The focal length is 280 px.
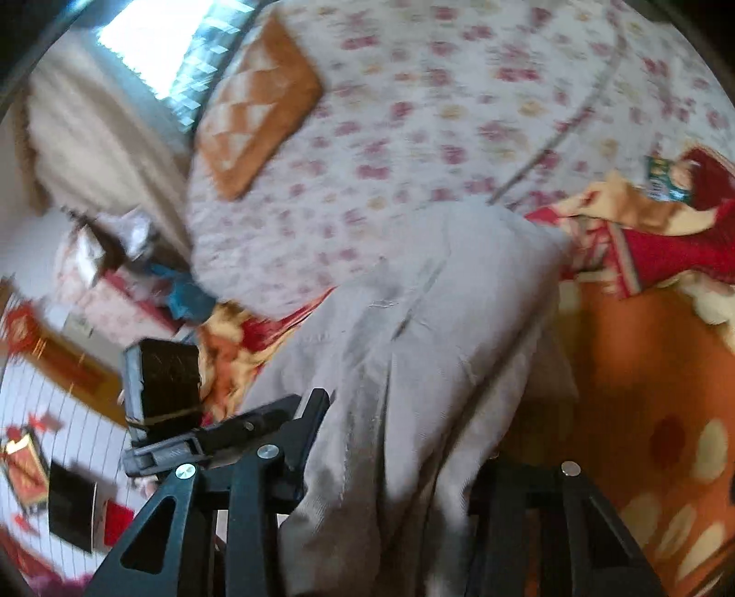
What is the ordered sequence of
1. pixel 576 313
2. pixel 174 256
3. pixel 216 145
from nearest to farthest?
pixel 576 313
pixel 216 145
pixel 174 256

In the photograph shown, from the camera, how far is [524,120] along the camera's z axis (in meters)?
0.22

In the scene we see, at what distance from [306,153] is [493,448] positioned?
503 mm

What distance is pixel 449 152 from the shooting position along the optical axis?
299 millimetres

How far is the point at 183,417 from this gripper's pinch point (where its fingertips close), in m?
0.18

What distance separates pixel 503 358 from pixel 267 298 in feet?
2.30

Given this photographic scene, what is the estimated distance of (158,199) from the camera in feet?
2.49

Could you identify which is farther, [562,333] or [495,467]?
[562,333]

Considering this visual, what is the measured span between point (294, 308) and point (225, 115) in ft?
1.60

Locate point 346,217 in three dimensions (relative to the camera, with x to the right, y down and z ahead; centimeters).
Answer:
(-3.9, -17.8, 44.3)

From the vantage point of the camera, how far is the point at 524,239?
0.11m

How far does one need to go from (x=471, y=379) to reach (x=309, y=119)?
0.47 metres

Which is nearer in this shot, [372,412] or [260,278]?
[372,412]

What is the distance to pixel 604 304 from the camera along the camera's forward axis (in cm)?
16.5

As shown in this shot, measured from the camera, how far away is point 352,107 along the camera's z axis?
0.33m

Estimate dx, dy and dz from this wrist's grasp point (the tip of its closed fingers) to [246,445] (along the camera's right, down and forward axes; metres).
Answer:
(-0.078, 0.037, 0.023)

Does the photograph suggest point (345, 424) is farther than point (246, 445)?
No

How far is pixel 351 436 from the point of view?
0.09 meters

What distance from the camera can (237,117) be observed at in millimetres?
404

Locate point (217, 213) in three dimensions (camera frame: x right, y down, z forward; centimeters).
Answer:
(-41.3, -30.5, 64.8)

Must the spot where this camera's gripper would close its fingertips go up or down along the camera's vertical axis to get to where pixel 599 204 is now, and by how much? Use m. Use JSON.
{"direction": "up", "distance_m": 0.155}

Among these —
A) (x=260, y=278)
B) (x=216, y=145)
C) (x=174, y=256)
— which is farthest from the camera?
(x=174, y=256)

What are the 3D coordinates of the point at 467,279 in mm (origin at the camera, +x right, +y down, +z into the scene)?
(43, -20, 118)

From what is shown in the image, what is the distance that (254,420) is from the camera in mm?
160

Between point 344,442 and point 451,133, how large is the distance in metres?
0.36

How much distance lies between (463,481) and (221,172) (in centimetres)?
71.0

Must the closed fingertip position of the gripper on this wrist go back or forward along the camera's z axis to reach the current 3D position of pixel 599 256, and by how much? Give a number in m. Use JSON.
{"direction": "forward", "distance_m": 0.057}
